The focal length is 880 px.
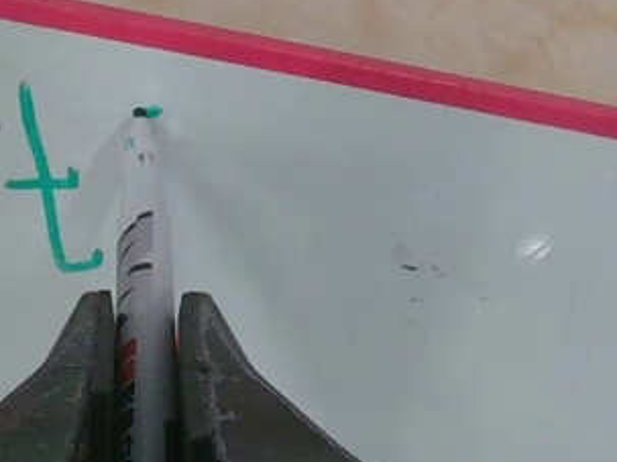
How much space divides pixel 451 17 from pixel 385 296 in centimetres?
27.6

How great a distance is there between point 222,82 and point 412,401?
0.10 m

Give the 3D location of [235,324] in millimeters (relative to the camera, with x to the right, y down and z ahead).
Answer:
(-19, 23, 217)

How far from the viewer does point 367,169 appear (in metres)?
0.20

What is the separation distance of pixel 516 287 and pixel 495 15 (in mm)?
280

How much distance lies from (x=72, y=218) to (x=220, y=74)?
49 millimetres

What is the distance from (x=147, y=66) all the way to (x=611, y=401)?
145mm

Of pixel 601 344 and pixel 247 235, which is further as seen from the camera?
pixel 601 344

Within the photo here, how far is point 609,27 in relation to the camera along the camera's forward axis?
479mm

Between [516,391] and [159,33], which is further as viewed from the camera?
[516,391]

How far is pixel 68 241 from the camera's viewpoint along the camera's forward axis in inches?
7.96

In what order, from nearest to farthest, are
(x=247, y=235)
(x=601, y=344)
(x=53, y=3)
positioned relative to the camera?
(x=53, y=3), (x=247, y=235), (x=601, y=344)

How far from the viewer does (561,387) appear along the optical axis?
23.3cm

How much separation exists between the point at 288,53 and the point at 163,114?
0.03m

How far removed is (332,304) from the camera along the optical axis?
21.6 cm

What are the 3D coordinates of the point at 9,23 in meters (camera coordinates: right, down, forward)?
(-0.062, -0.043, 0.174)

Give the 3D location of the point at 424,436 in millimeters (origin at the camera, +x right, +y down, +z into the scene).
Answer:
(29, 53, 240)

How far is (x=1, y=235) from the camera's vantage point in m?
0.20

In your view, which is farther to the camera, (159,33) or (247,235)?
(247,235)

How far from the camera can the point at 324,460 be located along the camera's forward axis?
3.12 inches

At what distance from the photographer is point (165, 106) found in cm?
18.7

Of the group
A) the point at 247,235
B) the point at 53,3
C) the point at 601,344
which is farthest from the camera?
the point at 601,344

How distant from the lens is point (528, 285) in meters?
0.22
